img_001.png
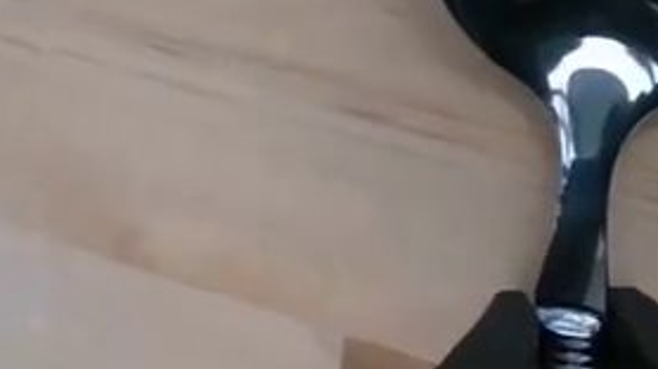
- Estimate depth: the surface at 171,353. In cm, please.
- about 13.6 cm
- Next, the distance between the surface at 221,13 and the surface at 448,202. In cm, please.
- about 3.7 cm
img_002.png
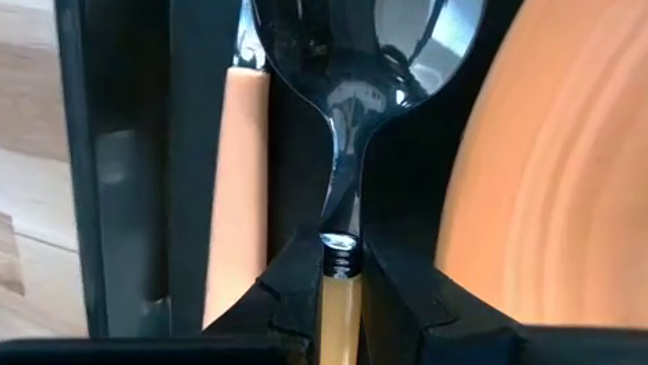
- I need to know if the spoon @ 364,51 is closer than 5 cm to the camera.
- no
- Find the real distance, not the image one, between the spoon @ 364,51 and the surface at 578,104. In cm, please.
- about 4.2 cm
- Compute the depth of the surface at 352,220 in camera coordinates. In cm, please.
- about 10.0 cm
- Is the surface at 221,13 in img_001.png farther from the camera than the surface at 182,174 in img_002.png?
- no
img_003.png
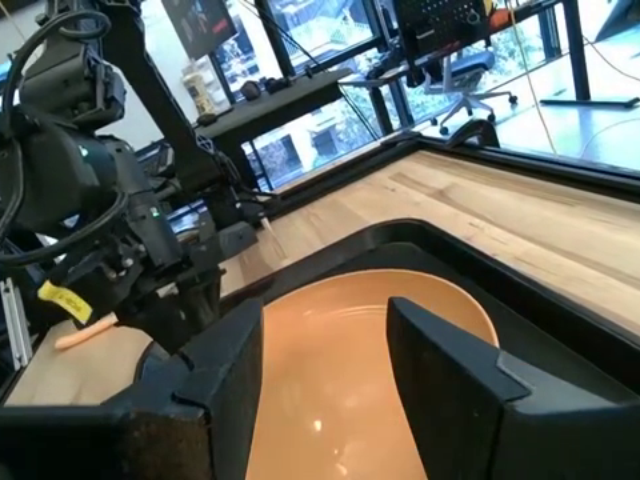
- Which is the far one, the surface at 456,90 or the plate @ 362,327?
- the surface at 456,90
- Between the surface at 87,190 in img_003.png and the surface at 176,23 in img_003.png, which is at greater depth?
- the surface at 176,23 in img_003.png
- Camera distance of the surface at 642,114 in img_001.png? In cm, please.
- about 7.8 cm
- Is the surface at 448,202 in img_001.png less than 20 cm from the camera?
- yes
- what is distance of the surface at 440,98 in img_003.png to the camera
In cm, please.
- about 352.3 cm
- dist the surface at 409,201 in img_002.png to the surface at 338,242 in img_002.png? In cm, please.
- about 3.1 cm
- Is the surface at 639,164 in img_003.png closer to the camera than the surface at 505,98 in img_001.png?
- no
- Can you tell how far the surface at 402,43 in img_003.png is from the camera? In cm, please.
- about 235.9 cm
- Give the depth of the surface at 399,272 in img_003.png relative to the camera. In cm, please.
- about 39.4 cm
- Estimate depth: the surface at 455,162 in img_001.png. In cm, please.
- about 9.6 cm
